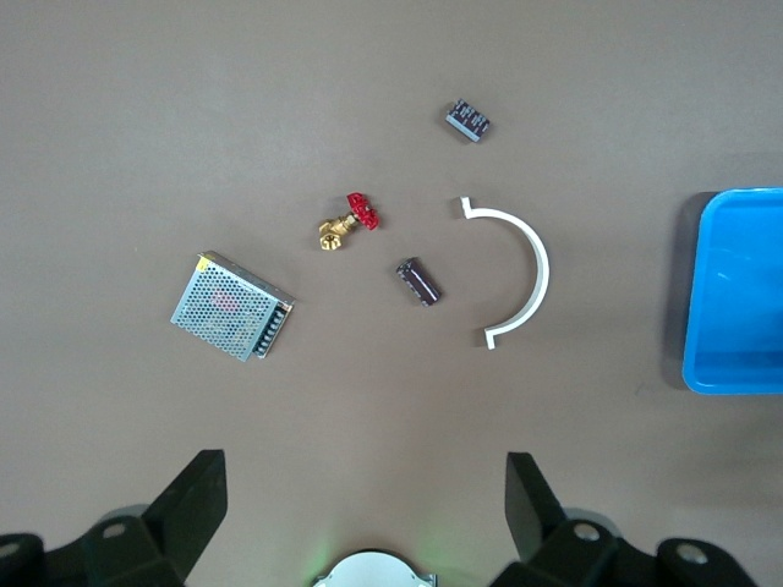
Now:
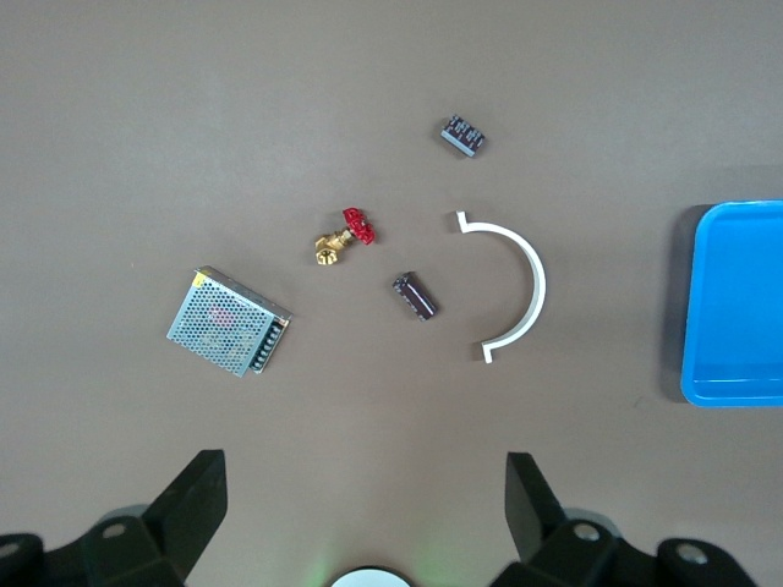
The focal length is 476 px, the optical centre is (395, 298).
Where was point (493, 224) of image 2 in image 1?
[498, 210]
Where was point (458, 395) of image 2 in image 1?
[460, 381]
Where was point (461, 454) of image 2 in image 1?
[463, 439]
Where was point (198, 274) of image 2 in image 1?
[202, 259]
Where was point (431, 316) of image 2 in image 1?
[434, 301]
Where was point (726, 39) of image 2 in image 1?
[735, 23]
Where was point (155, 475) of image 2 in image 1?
[160, 458]
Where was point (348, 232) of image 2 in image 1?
[351, 217]
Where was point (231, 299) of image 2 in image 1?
[235, 283]
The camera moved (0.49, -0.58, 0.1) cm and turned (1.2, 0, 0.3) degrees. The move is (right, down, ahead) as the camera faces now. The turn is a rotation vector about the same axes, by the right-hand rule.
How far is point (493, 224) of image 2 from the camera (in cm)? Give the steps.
In image 1: (498, 210)
Lens distortion: small
Corrected for the turn = (498, 210) rotated by (-1.2, 0, -0.3) degrees = (497, 220)
Parallax in x = 497 - 493 = 4 px, too small to triangulate
Depth by eye ≈ 60.1 cm
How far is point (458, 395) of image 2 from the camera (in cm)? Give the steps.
In image 1: (460, 381)
Lens distortion: small
Corrected for the turn = (460, 381) rotated by (-1.2, 0, -0.3) degrees = (461, 391)
Parallax in y = 391 - 395 = -4 px, too small to triangulate
Depth by eye ≈ 65.1 cm
